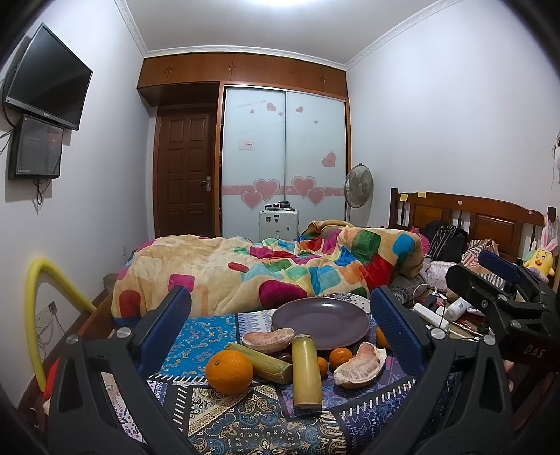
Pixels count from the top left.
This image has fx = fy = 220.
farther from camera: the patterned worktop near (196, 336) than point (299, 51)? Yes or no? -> No
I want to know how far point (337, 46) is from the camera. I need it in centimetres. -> Roughly 175.3 centimetres
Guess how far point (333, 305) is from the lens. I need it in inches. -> Roughly 18.0 inches
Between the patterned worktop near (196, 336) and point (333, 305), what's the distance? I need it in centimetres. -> Roughly 30.5 centimetres
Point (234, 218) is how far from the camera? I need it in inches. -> Roughly 88.6 inches
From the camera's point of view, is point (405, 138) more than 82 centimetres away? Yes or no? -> Yes
